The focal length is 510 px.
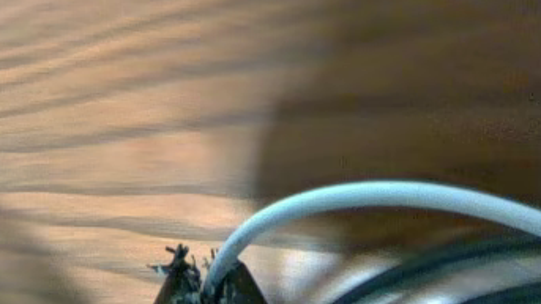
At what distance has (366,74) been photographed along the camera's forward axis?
103 mm

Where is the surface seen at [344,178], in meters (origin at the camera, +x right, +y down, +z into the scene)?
(0.015, 0.005, 0.109)

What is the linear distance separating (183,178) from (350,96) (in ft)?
0.15

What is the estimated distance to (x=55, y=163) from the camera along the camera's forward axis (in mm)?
144

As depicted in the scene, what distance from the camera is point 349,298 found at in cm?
11.5

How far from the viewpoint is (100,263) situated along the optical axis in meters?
0.14

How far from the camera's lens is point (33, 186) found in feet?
0.49

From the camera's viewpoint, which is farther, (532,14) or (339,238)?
(339,238)

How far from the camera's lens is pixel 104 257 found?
0.470 feet

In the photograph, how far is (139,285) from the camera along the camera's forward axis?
5.51 inches

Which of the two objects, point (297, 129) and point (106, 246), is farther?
point (106, 246)

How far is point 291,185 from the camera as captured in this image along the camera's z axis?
115 millimetres

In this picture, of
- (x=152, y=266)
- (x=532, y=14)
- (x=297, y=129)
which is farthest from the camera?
(x=152, y=266)

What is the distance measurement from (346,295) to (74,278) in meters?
0.08

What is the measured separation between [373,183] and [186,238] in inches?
1.96

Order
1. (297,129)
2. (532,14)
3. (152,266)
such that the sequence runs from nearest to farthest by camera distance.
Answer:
(532,14) → (297,129) → (152,266)

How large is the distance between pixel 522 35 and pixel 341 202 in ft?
0.15

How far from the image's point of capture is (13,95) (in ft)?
0.48

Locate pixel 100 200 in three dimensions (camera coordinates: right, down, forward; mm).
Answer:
(-48, 14, 139)

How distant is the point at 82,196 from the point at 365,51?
0.09 meters

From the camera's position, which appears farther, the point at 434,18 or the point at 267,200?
the point at 267,200

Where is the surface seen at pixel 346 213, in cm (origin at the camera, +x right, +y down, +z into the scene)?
(1.5, 1.3, 11.1)

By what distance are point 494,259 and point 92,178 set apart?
0.10 m
